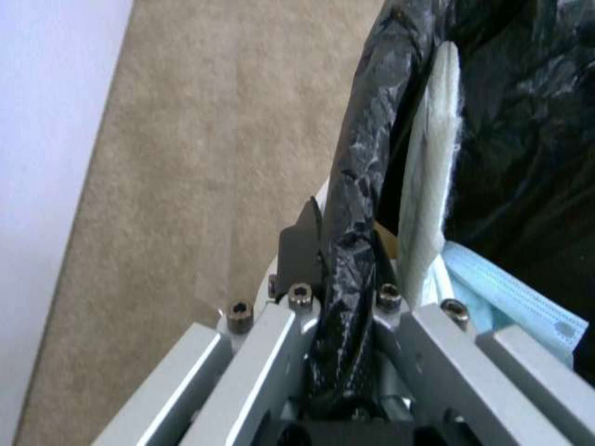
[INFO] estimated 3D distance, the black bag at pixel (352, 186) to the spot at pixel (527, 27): 12 cm
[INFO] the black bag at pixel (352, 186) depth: 11 cm
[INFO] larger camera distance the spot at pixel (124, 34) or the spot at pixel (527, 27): the spot at pixel (124, 34)
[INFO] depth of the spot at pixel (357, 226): 11 cm
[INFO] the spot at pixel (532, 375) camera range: 7 cm
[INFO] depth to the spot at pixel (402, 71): 12 cm
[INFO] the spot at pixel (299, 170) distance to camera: 59 cm
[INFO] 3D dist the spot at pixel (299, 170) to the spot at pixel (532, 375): 53 cm
